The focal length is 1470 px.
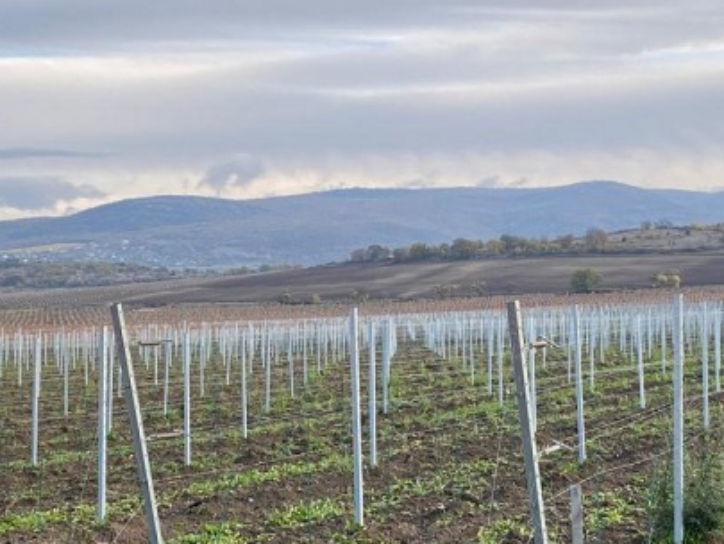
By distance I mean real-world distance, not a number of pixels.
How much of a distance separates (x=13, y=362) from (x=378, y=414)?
24.5 m

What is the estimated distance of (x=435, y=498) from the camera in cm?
1459

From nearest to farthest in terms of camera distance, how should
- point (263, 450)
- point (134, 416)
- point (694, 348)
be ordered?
point (134, 416) < point (263, 450) < point (694, 348)

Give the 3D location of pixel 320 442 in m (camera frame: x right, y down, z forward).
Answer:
(-0.57, 2.37, 20.48)

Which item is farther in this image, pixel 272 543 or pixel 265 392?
pixel 265 392

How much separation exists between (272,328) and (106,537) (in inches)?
1421

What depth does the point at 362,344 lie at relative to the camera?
4307 cm

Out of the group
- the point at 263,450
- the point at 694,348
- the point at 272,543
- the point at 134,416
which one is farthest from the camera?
the point at 694,348

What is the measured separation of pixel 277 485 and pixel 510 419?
746 centimetres

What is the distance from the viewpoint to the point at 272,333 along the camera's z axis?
1904 inches

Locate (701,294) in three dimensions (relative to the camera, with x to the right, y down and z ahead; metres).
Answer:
(15.72, 1.04, 68.24)

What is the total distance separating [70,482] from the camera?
56.9ft

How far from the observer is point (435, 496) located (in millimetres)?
14711

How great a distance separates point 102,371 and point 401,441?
7.67 meters

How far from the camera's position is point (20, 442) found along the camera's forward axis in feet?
73.7

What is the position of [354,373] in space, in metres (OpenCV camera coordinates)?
(-0.07, 0.95, 13.93)

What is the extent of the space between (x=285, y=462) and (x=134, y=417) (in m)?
8.84

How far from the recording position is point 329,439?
2107cm

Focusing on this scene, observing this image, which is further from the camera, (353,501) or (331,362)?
(331,362)

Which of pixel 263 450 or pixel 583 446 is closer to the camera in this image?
pixel 583 446

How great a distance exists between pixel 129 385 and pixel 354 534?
3.44m

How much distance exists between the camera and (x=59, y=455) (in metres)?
20.5

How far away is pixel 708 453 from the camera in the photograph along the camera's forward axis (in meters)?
12.5
